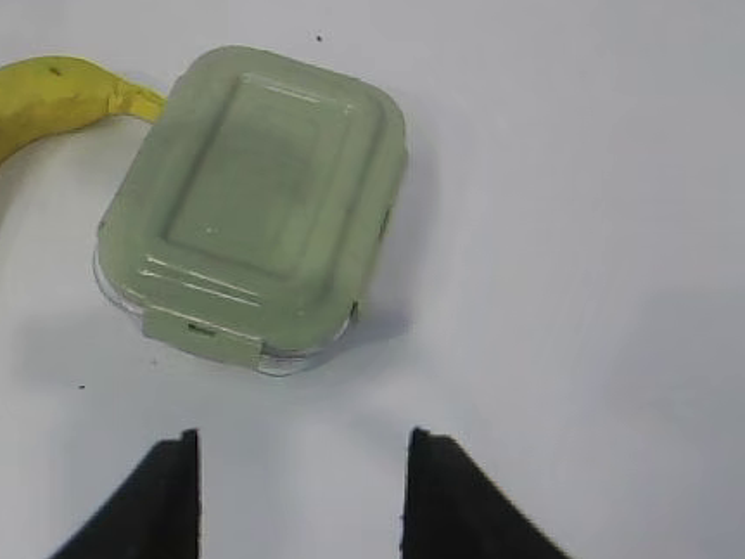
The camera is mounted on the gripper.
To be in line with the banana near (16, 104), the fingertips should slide 0.12 metres left.
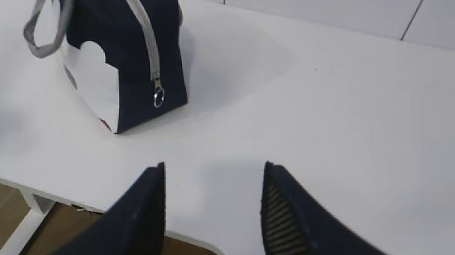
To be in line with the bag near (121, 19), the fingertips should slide 0.11 metres left.
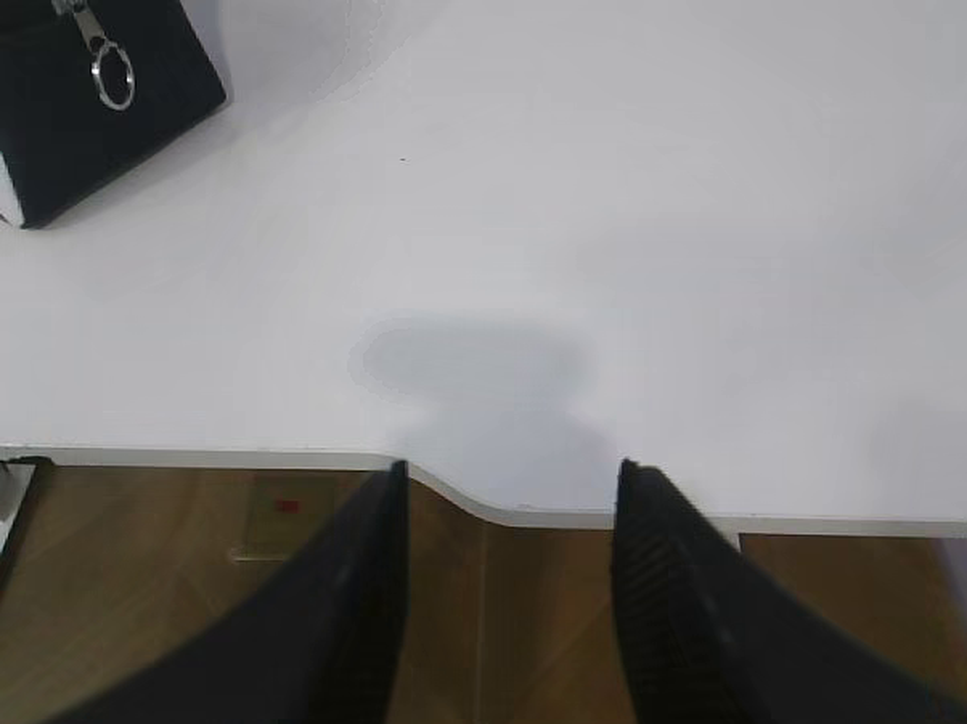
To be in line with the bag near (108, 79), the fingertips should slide 0.18 metres left.
